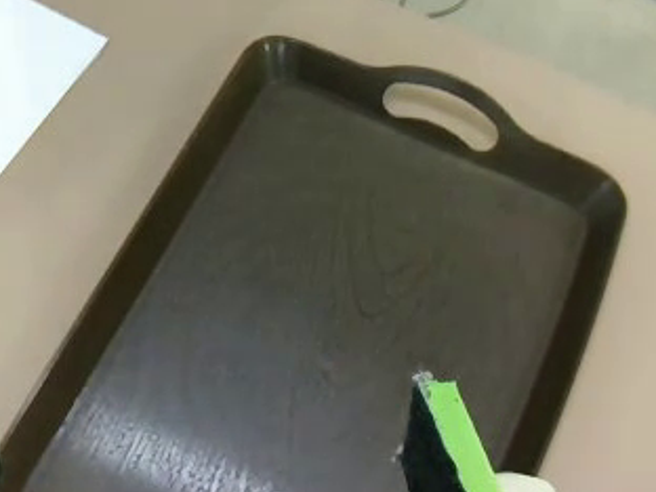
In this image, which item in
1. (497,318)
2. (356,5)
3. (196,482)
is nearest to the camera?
(196,482)

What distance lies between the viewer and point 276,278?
1.592 feet

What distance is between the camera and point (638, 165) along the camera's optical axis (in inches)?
21.33

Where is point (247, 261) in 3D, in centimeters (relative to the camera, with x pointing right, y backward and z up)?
(-5.2, -48.8, -1.0)

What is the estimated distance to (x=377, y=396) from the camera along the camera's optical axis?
1.522 ft

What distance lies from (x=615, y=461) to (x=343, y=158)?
275mm

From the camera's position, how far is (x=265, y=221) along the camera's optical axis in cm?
49.9

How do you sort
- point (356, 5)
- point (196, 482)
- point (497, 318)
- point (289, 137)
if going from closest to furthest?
point (196, 482) → point (497, 318) → point (289, 137) → point (356, 5)

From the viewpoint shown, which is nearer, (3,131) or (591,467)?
(591,467)

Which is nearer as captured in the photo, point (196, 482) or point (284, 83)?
point (196, 482)

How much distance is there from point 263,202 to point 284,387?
0.124 meters

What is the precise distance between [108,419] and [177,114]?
22.0 cm

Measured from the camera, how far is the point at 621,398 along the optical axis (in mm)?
479

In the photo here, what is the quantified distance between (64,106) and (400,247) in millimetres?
262

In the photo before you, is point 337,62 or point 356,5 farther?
point 356,5

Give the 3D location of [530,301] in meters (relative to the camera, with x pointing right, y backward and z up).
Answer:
(0.135, -0.491, -0.038)

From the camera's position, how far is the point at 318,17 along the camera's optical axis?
0.567 m

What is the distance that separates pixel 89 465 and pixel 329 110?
0.948 feet

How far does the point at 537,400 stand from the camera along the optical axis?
462 mm

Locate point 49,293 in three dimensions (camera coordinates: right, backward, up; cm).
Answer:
(-18.1, -47.6, -3.3)

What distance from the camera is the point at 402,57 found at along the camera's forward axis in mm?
558

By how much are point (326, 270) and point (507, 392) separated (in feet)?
0.461

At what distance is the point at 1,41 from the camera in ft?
1.780
